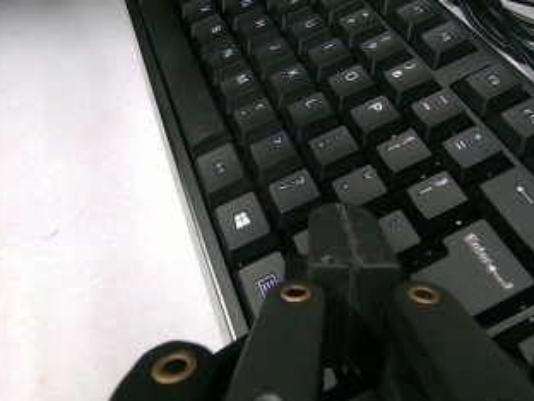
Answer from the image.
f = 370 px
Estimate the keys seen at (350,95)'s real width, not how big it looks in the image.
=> 1.7cm
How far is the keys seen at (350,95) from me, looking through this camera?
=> 13.8cm
